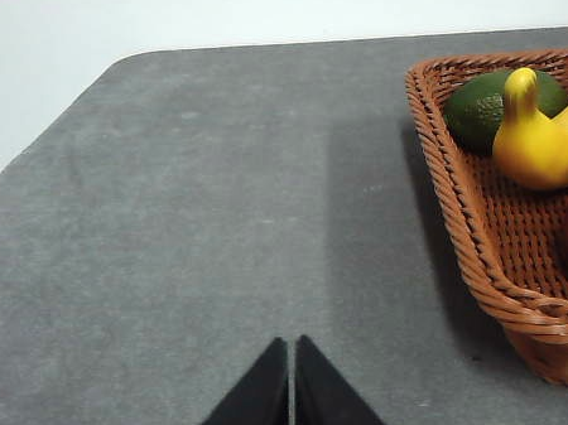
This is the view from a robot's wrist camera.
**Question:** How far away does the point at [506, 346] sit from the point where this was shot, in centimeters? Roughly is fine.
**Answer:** I'd estimate 27 cm.

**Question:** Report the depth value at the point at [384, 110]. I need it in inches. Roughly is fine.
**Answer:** 20 in, roughly.

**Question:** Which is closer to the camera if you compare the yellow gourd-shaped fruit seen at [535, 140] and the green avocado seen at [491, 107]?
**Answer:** Pretty sure it's the yellow gourd-shaped fruit.

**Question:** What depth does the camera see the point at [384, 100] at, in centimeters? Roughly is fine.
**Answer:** Somewhere near 54 cm.

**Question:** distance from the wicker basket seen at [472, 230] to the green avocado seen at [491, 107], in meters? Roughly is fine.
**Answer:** roughly 0.16 m

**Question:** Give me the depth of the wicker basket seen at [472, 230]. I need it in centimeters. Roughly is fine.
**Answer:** Close to 25 cm.

